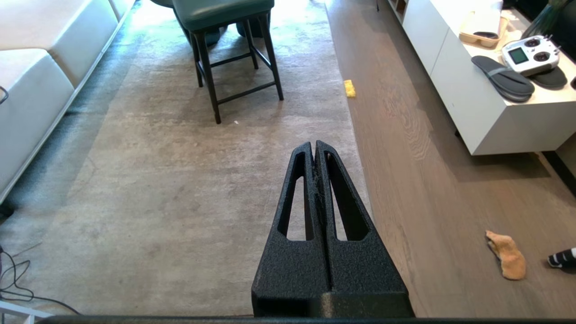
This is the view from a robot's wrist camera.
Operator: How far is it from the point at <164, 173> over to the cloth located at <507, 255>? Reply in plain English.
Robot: ~1.54 m
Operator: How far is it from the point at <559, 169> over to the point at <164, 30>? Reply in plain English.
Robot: ~2.70 m
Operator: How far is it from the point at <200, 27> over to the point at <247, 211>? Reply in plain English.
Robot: ~0.82 m
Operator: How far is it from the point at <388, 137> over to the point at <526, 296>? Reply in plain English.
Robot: ~0.87 m
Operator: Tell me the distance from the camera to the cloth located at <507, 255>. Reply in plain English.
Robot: That's 1.11 m.
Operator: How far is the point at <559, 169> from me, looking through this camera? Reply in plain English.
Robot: That's 1.35 m.
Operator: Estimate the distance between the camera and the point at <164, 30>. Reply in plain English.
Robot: It's roughly 2.31 m from the lens.
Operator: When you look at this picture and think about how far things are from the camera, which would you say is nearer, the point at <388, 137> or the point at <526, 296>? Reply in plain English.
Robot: The point at <526, 296> is closer to the camera.
